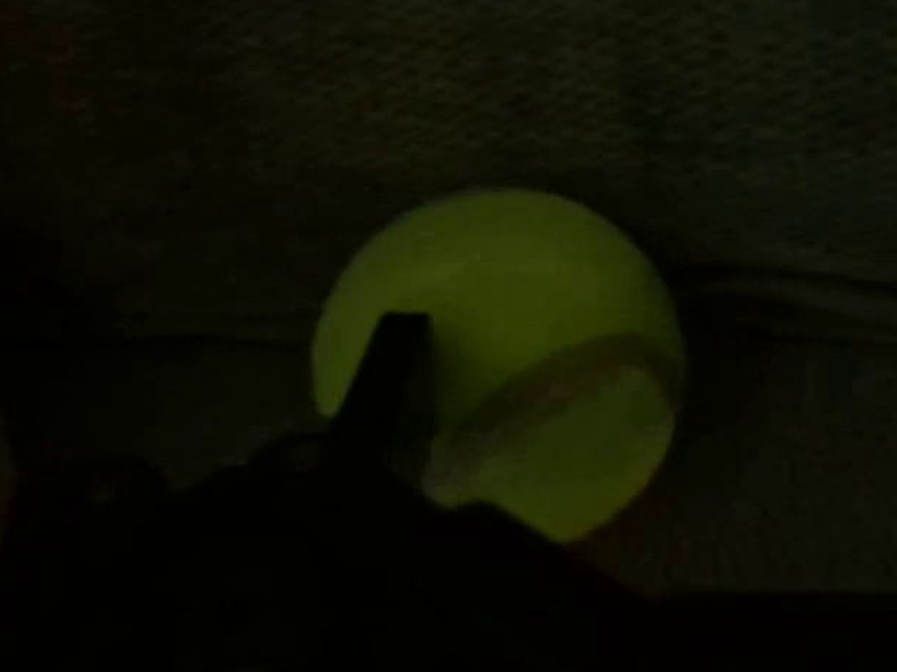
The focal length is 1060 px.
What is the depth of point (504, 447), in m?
0.158
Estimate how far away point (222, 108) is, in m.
0.181
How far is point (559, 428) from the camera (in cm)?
15.9
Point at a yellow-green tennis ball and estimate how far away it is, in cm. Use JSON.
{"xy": [539, 288], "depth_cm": 15.7}
